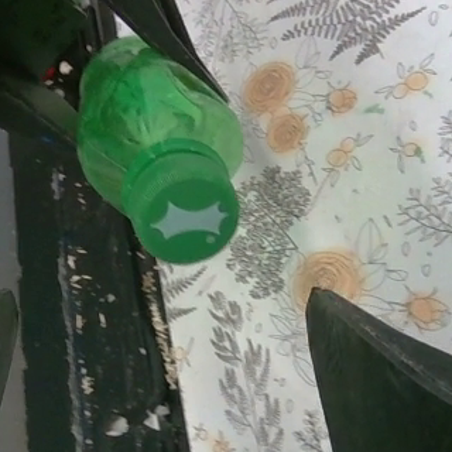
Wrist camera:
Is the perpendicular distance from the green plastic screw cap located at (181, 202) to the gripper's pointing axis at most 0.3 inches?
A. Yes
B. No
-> B
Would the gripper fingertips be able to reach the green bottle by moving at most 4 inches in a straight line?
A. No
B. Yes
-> B
